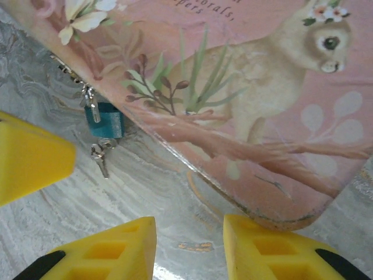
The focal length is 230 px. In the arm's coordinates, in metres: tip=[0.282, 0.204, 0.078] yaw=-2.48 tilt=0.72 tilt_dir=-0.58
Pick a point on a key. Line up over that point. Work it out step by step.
Key: pixel (100, 162)
Going straight down, the gripper lands at: (215, 213)
Error right in the picture ≈ -0.090 m
Error up in the picture ≈ 0.039 m
Picture right, in the arm's axes = (cos(yaw), sin(yaw)) = (cos(-2.48), sin(-2.48)) = (-0.789, -0.614)
Picture up, in the arm's axes = (-sin(yaw), cos(yaw)) = (0.614, -0.789)
Move = error right × picture right + error up × picture up = -0.090 × (-0.789, -0.614) + 0.039 × (0.614, -0.789) = (0.095, 0.024) m
New position = tip + move = (0.282, 0.204) + (0.095, 0.024) = (0.377, 0.228) m
Length of the move = √(0.095² + 0.024²) = 0.098 m
Already lined up (within 0.02 m)? 0.098 ≥ 0.02, so no
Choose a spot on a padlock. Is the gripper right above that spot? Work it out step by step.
Padlock: pixel (105, 122)
Going straight down, the gripper lands at: (215, 213)
Error right in the picture ≈ -0.075 m
Error up in the picture ≈ 0.065 m
Picture right, in the arm's axes = (cos(yaw), sin(yaw)) = (cos(-2.48), sin(-2.48)) = (-0.789, -0.614)
Picture up, in the arm's axes = (-sin(yaw), cos(yaw)) = (0.614, -0.789)
Move = error right × picture right + error up × picture up = -0.075 × (-0.789, -0.614) + 0.065 × (0.614, -0.789) = (0.099, -0.005) m
New position = tip + move = (0.282, 0.204) + (0.099, -0.005) = (0.381, 0.199) m
Length of the move = √(0.099² + (-0.005)²) = 0.099 m
Lined up (within 0.02 m)? 0.099 ≥ 0.02, so no
